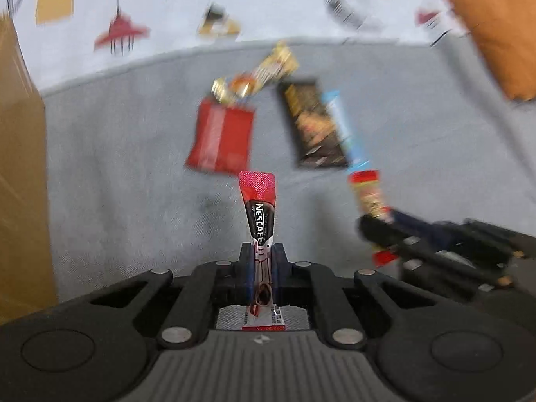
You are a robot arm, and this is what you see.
(1) From this photo, how wide is the red packet at <224, 128>?
Solution: 5.2 cm
(2) Say the depth of the red packet at <224, 128>.
Solution: 27.2 cm
